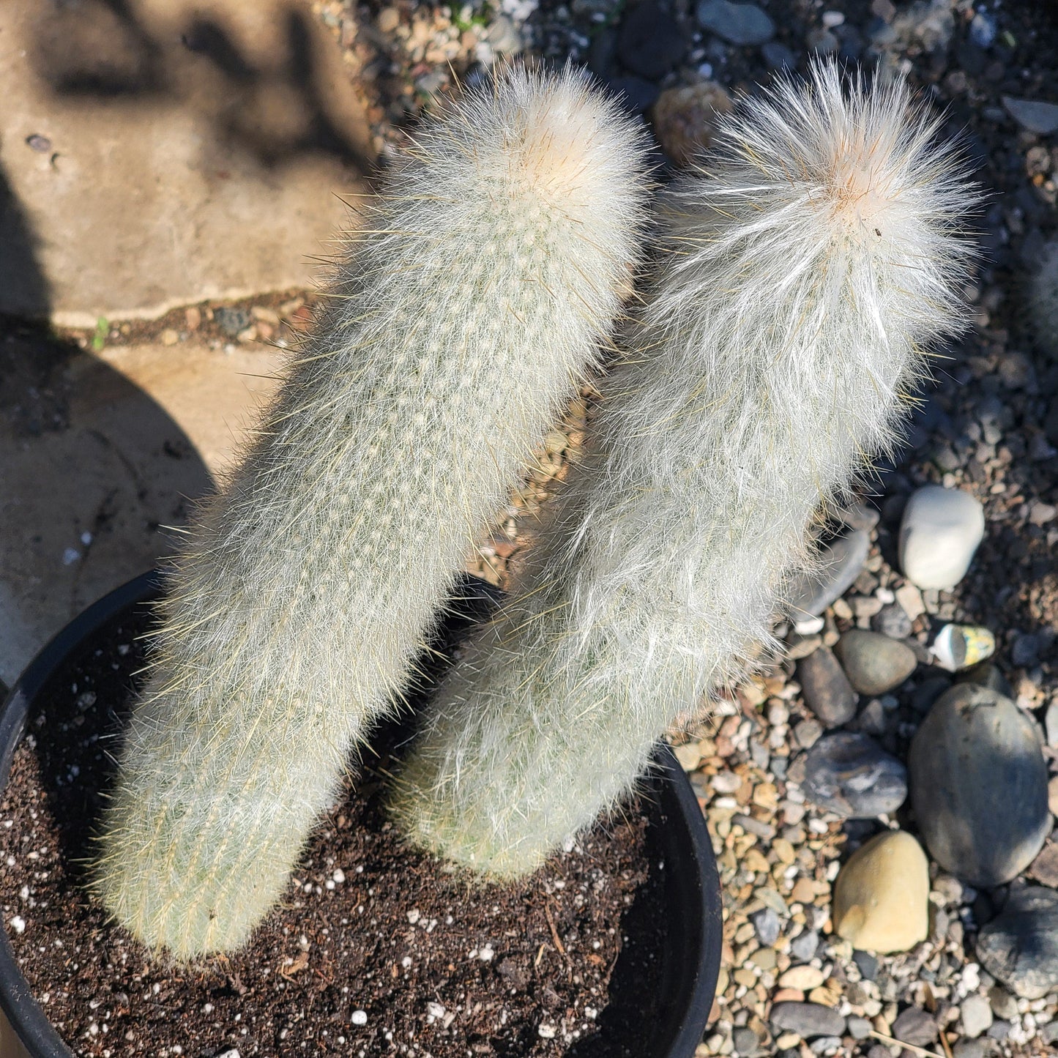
Q1. Give me a length estimate for the smooth river stone at <980, 785>.
A1. 6.2 cm

Q2. what is distance of the tan pebble at <884, 895> to the camera
A2. 44.6 cm

Q3. the tan pebble at <884, 895> how wide
A3. 2.8 cm

Q4. Is the width of the smooth river stone at <980, 785> above 9 cm? Reply YES or NO.
A4. NO

Q5. Tell me the width of the white pebble at <939, 535> in the real world.
A5. 2.6 cm

Q6. Estimate the distance from the camera to the smooth river stone at <980, 785>.
A6. 45.6 cm

